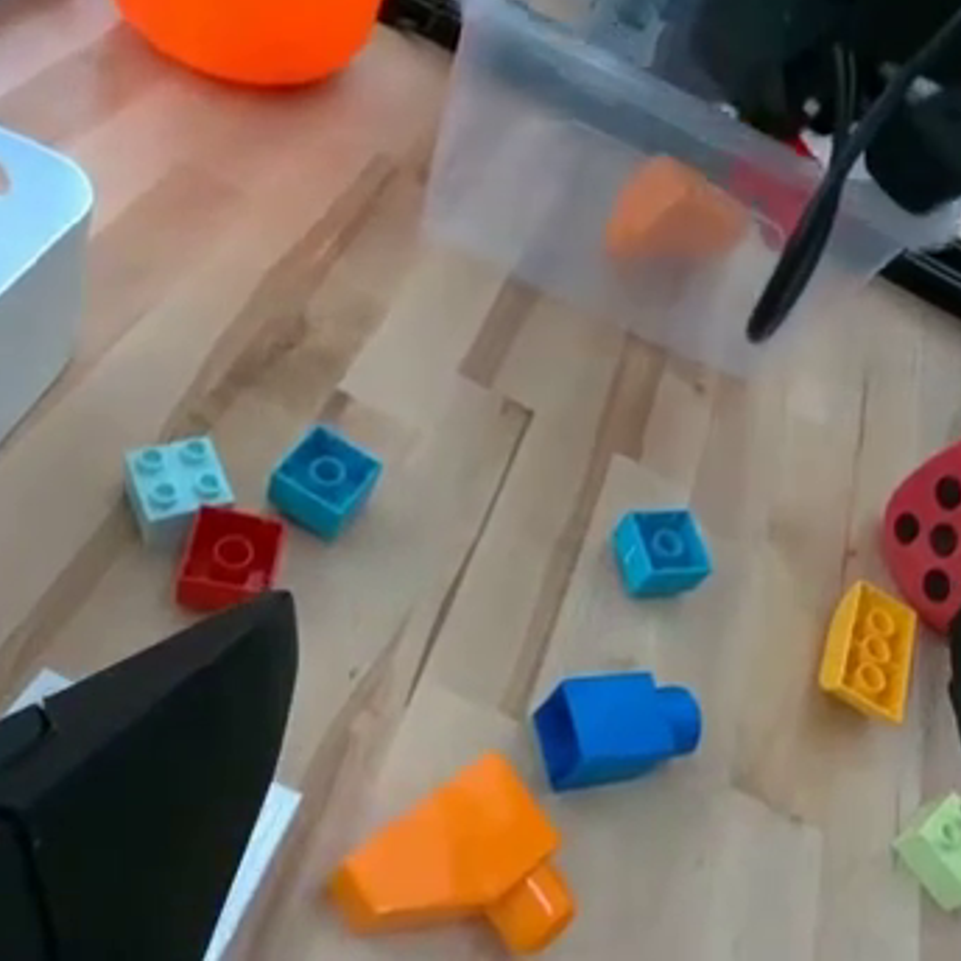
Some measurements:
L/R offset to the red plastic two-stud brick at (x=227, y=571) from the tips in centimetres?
Left by 12.0 centimetres

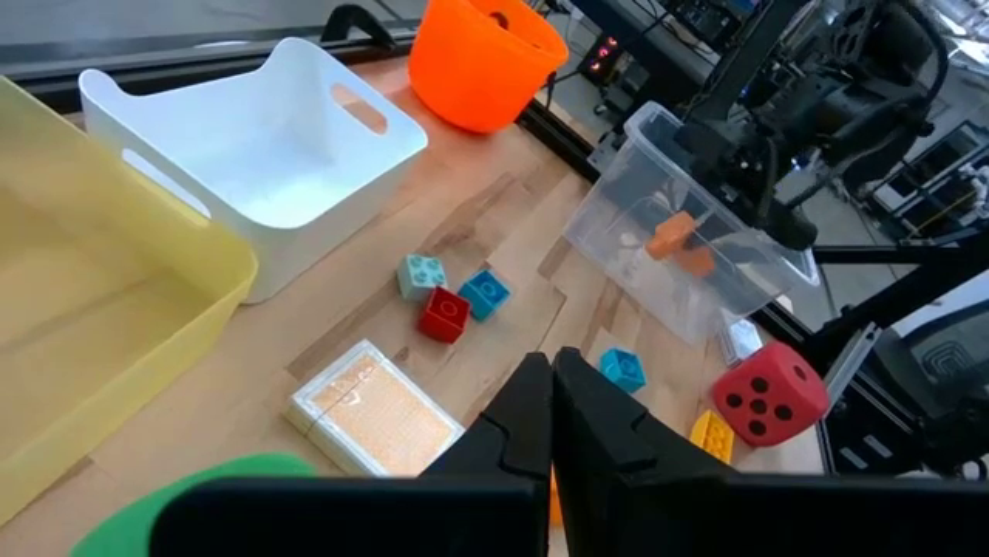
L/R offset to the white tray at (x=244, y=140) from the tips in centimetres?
Left by 21.5 centimetres

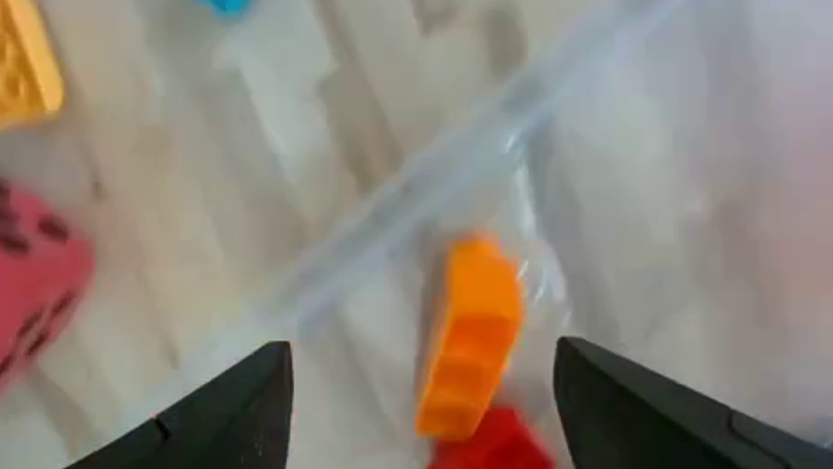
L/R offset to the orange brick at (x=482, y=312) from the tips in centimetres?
Right by 3.0 centimetres

